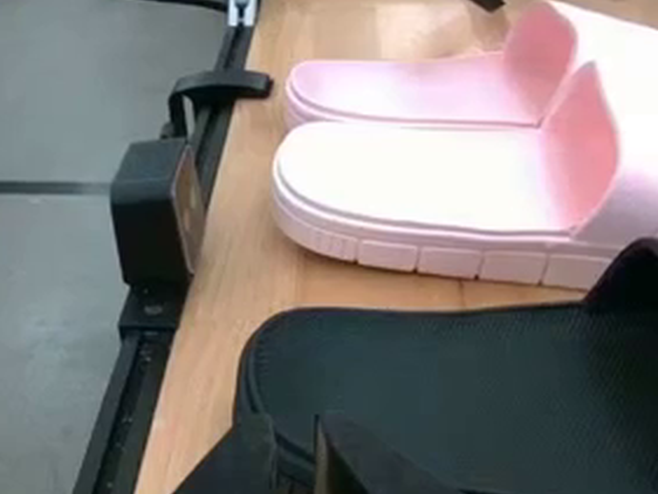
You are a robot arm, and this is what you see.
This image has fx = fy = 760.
> Find the distance between the surface at x=595, y=94 and the camera. [m]
~0.338 meters
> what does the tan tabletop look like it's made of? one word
Wood
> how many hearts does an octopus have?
three hearts
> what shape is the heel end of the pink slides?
rounded
> Give the depth of the spot at x=588, y=392 relative to the camera. [m]
~0.237 meters
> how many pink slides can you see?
two
